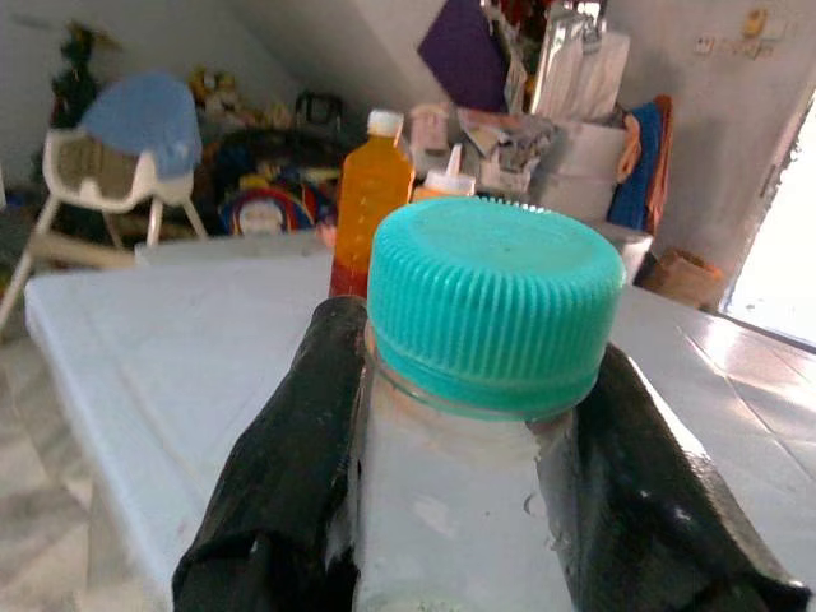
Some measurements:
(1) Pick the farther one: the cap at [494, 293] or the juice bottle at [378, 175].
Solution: the juice bottle
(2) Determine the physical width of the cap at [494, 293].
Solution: about 3.1 centimetres
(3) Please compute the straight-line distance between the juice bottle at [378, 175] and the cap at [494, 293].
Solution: about 40.2 centimetres
